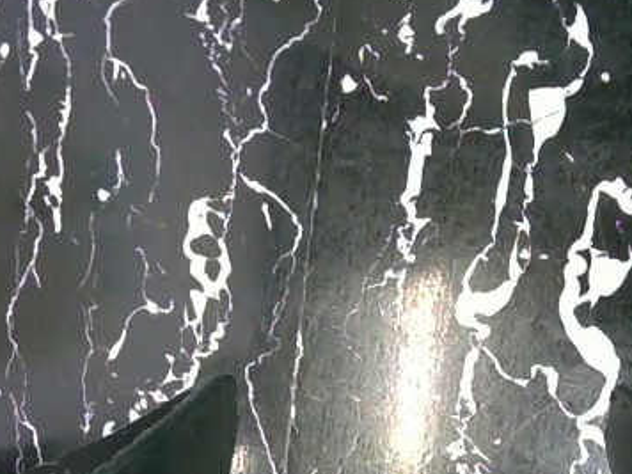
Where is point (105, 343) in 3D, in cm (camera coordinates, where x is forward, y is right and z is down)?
(35.5, -10.2, 5.3)

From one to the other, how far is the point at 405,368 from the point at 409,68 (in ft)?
0.383

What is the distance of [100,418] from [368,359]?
0.508 ft

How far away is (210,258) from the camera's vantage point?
0.320 meters

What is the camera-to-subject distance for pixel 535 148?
0.247 m

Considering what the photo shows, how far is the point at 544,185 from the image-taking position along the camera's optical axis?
246 millimetres

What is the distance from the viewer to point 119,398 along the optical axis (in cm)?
35.3

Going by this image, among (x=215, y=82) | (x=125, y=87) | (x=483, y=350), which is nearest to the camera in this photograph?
(x=483, y=350)

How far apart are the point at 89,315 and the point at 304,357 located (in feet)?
0.397

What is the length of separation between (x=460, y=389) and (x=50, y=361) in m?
0.220

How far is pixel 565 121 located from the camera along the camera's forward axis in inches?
9.48

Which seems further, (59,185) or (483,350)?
(59,185)

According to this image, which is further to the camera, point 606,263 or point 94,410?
point 94,410

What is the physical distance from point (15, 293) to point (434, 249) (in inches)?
9.11

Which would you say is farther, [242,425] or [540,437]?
[242,425]

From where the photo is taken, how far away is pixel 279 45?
0.297 meters

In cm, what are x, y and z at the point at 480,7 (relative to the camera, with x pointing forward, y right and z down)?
(25.5, 6.0, -8.3)

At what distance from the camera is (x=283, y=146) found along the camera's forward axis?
11.77 inches

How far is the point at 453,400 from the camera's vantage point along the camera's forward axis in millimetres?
266

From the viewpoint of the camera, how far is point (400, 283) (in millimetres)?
275

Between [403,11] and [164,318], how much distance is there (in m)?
0.174

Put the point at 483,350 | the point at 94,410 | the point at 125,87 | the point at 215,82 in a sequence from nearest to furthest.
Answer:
the point at 483,350 → the point at 215,82 → the point at 125,87 → the point at 94,410

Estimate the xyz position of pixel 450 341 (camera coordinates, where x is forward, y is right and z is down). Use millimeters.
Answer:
(266, 52, 41)
